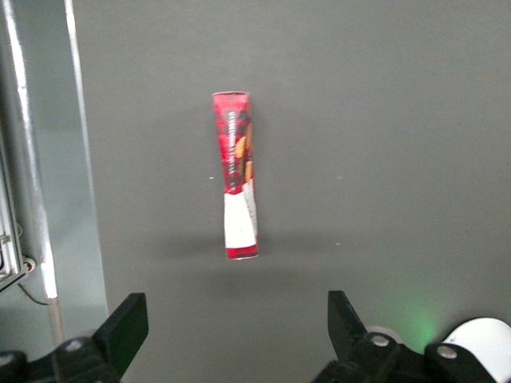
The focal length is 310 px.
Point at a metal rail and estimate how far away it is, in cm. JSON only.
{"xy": [32, 159], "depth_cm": 118.7}
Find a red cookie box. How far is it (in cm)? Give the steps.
Location: (237, 176)
Edges: (230, 92), (245, 258)
Apparent size = sqrt((245 - 230)^2 + (258 - 92)^2) = 167 px
True size: about 21.1 cm
Distance from the camera = focal length * true size / apparent size = 310 * 21.1 / 167 = 39.2 cm
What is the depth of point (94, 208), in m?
0.485
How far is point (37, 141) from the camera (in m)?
1.181
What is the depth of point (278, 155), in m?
0.486
